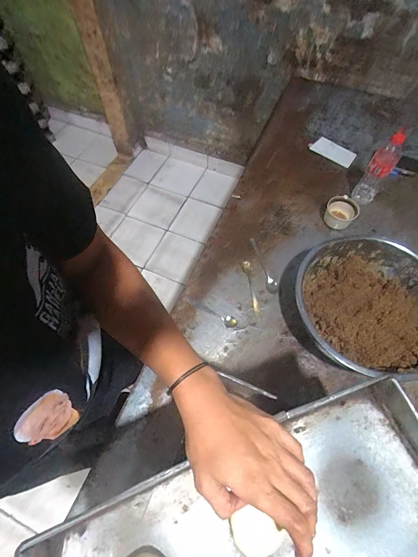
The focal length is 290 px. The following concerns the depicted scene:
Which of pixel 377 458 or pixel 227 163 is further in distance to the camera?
pixel 227 163

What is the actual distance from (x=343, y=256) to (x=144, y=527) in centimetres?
72.6

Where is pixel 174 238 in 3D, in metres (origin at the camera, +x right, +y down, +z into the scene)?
(-0.225, -0.261, 1.887)

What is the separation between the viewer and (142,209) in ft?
6.824

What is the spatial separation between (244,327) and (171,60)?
1.676 metres

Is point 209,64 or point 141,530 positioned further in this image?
point 209,64

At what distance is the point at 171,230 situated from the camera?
189.8 centimetres

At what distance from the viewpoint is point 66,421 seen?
0.359 m

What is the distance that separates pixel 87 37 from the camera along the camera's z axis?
1647mm

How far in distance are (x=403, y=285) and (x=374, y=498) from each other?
1.861ft

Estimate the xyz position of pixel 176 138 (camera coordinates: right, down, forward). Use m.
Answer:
(-0.237, -1.027, 2.153)

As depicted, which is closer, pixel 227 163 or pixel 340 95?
pixel 340 95

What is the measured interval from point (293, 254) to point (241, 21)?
1337mm

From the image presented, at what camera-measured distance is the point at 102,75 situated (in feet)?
5.913

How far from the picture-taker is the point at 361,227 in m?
0.970

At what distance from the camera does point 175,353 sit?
0.339m

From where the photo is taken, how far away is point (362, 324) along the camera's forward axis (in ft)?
2.337

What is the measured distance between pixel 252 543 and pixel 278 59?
75.93 inches

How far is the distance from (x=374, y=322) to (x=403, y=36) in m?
0.992

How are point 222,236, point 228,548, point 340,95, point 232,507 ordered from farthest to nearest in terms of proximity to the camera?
point 340,95, point 222,236, point 228,548, point 232,507

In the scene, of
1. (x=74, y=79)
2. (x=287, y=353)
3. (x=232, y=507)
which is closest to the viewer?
(x=232, y=507)

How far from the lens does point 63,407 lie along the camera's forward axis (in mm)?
351

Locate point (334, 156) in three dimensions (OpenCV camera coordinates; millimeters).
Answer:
(470, -457, 1095)
